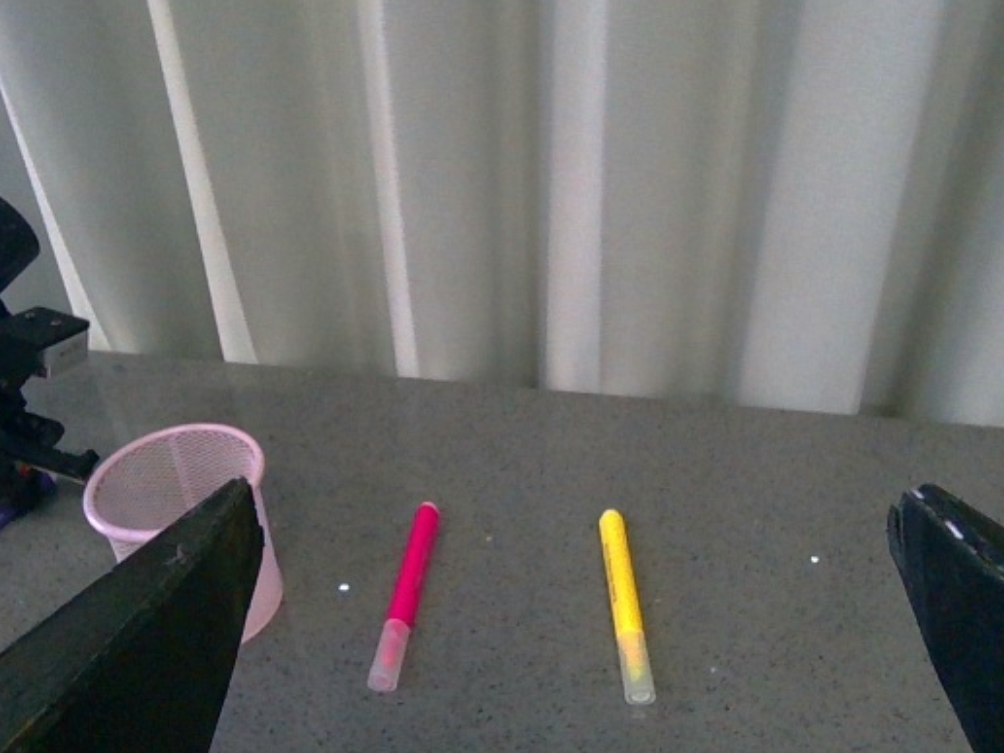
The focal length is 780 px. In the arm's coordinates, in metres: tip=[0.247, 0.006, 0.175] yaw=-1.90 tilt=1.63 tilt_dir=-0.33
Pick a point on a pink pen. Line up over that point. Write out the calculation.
Pink pen: pixel (403, 609)
Going straight down, the gripper lands: below the picture
Offset right in the picture: about -0.072 m
Offset up in the picture: about 0.248 m
Picture right, in the arm's axes = (cos(yaw), sin(yaw)) = (cos(-1.90), sin(-1.90)) = (-0.323, -0.946)
Picture up, in the arm's axes = (-sin(yaw), cos(yaw)) = (0.946, -0.323)
Move = offset right * picture right + offset up * picture up = -0.072 * (-0.323, -0.946) + 0.248 * (0.946, -0.323) = (0.258, -0.012) m
New position = tip + move = (0.247, 0.006) + (0.258, -0.012) = (0.505, -0.006) m
Distance to move = sqrt(0.258^2 + (-0.012)^2) = 0.258 m
Already lined up (within 0.02 m)? 0.258 >= 0.02, so no
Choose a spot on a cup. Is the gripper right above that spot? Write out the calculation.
Cup: pixel (170, 469)
Going straight down, the gripper lands: below the picture
Offset right in the picture: about -0.206 m
Offset up in the picture: about 0.281 m
Picture right, in the arm's axes = (cos(yaw), sin(yaw)) = (cos(-1.90), sin(-1.90)) = (-0.323, -0.946)
Picture up, in the arm's axes = (-sin(yaw), cos(yaw)) = (0.946, -0.323)
Move = offset right * picture right + offset up * picture up = -0.206 * (-0.323, -0.946) + 0.281 * (0.946, -0.323) = (0.332, 0.104) m
New position = tip + move = (0.247, 0.006) + (0.332, 0.104) = (0.579, 0.110) m
Distance to move = sqrt(0.332^2 + 0.104^2) = 0.348 m
Lined up (within 0.02 m)? 0.348 >= 0.02, so no
